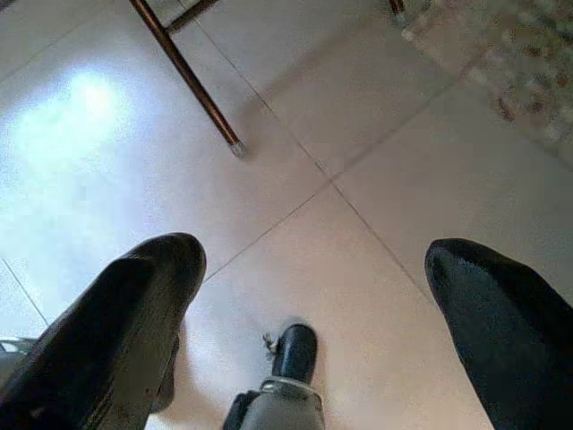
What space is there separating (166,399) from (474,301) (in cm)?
68.0

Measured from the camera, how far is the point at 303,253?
26.66 inches

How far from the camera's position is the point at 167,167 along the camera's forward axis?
0.710 meters

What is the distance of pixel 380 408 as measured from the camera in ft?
2.083

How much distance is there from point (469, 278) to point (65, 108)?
2.828 ft

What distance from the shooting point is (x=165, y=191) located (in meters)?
0.704

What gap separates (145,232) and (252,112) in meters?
0.314

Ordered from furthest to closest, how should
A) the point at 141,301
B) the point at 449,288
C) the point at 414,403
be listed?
the point at 414,403
the point at 449,288
the point at 141,301

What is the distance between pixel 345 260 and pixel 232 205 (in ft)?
0.778

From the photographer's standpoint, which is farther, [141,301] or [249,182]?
[249,182]

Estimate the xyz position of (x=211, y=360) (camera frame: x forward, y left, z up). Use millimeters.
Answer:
(652, 138, -269)

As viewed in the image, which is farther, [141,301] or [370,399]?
[370,399]

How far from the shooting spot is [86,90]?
2.452 ft

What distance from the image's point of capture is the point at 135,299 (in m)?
0.065

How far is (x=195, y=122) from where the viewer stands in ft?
2.362

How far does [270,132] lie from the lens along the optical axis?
2.335 feet

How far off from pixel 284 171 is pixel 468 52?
0.448 metres

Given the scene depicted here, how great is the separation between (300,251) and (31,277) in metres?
0.522

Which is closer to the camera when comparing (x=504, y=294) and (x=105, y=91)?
(x=504, y=294)

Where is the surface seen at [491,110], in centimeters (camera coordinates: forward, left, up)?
(71.4, -40.5, 20.1)

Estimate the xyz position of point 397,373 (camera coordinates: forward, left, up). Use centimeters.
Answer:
(64.2, -19.6, -28.8)

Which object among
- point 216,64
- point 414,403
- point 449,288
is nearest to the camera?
point 449,288

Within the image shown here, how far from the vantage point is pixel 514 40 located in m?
0.726
